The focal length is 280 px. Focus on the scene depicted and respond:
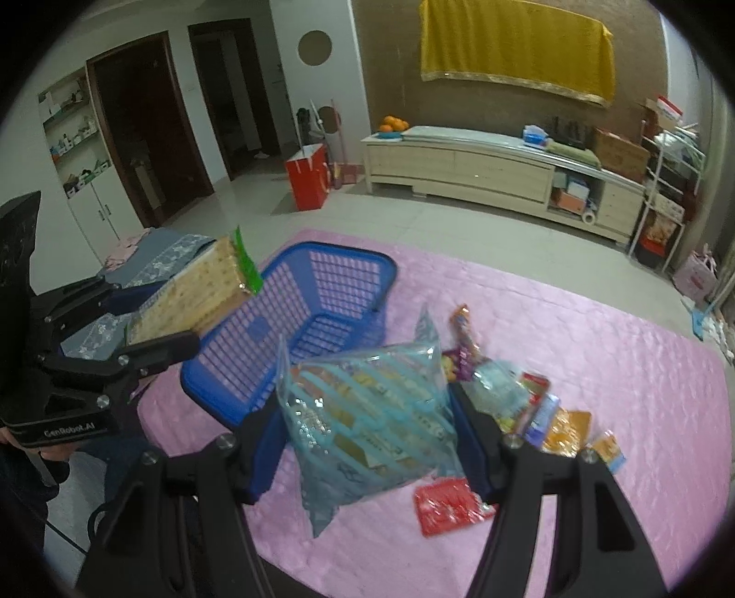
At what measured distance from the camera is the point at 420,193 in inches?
61.22

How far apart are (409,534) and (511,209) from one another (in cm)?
156.6

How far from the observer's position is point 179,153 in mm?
2005

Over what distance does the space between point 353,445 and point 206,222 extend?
90.81 inches

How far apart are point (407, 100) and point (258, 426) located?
1.970m

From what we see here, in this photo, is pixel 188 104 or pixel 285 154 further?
pixel 285 154

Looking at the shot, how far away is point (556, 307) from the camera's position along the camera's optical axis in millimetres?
403

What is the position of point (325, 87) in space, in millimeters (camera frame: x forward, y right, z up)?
(1496, -298, 1578)

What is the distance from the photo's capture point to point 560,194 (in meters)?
1.144

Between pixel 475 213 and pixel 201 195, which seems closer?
pixel 475 213

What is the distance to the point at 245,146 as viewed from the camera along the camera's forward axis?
3.163m

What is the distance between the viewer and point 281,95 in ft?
7.896

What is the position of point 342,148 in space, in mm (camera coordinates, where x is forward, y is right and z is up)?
(1848, -190, 1228)

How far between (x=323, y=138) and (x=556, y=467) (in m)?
2.158

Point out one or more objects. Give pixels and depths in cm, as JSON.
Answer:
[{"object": "red bag", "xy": [308, 177], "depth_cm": 148.2}, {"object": "pink quilted table", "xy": [597, 350], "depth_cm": 33.5}, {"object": "red pack", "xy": [448, 504], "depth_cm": 24.5}, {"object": "long sideboard", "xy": [483, 170], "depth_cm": 126.8}, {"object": "light-blue striped snack bag", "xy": [368, 414], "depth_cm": 9.8}]

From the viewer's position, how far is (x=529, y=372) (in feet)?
1.106

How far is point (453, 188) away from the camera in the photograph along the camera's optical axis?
1.430m
